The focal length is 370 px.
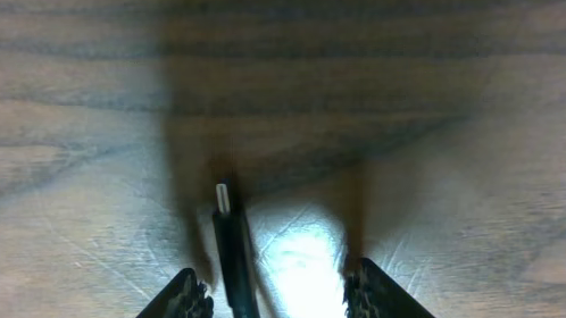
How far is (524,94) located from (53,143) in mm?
106

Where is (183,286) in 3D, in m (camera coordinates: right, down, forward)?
(-0.023, 0.030, 0.085)

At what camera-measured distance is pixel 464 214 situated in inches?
3.62

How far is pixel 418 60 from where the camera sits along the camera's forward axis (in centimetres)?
7.8

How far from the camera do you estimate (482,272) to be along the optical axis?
0.10m

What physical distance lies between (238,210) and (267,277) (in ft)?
0.07

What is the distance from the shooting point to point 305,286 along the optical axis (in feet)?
0.33

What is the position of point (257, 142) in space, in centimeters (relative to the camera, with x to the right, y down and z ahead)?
(-0.6, -0.4, 8.5)

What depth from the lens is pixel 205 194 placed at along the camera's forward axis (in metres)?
0.09

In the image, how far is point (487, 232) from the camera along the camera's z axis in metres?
0.09

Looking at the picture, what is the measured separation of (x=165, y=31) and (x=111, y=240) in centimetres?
5.5

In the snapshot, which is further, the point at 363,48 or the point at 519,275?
the point at 519,275

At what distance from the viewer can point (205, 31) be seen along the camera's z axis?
0.07 metres

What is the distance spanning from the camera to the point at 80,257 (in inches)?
3.80

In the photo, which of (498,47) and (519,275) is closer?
(498,47)

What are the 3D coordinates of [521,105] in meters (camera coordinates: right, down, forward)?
(0.051, -0.012, 0.082)

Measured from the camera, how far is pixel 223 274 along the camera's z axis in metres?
0.10

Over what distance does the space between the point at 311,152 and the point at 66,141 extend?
0.06 m
